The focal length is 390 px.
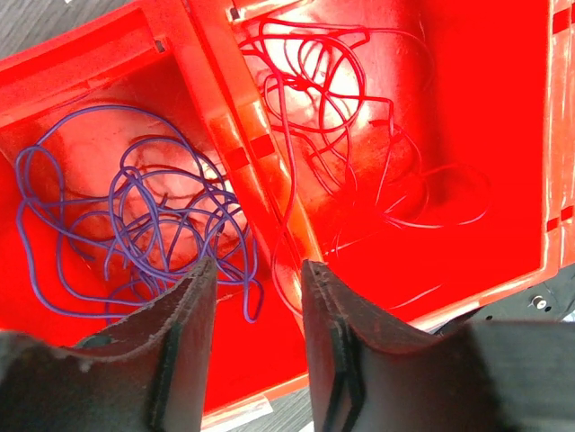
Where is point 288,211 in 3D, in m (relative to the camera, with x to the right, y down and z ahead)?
(0.000, -0.001, 0.141)

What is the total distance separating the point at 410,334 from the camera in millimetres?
77

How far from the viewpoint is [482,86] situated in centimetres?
18.3

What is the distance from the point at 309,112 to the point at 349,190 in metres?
0.054

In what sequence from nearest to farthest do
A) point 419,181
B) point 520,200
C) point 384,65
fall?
1. point 520,200
2. point 384,65
3. point 419,181

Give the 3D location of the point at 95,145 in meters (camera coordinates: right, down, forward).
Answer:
(-0.096, -0.035, 0.190)

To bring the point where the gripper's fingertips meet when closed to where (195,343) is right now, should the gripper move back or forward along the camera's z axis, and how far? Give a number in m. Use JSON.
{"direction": "back", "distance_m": 0.057}

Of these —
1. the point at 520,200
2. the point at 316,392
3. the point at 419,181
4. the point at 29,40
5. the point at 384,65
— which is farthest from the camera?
the point at 419,181

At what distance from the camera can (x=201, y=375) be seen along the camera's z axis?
10.4cm

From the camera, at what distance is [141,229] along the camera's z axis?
0.210m

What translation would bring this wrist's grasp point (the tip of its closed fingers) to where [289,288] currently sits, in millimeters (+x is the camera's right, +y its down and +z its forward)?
(10, 10, 4)

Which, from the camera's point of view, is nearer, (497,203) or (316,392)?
(316,392)

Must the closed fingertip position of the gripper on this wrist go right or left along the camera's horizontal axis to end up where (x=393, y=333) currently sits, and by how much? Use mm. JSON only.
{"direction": "right", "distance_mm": 30}

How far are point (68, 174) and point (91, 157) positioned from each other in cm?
1.5

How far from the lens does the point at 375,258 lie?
0.767 feet

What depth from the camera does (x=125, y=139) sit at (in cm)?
19.3

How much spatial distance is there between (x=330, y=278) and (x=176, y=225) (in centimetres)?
12.8

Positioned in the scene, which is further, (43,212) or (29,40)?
(43,212)

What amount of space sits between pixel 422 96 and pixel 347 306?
16.6 cm

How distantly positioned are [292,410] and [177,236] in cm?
19.9

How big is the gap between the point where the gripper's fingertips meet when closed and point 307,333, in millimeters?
37

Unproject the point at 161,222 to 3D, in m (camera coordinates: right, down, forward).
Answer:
(-0.070, 0.004, 0.212)

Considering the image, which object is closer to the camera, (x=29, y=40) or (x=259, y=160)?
(x=259, y=160)

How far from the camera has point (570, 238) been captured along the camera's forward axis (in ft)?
0.625

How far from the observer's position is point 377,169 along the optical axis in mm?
234

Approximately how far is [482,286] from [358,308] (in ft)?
0.427

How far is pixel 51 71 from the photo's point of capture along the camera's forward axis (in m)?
0.141
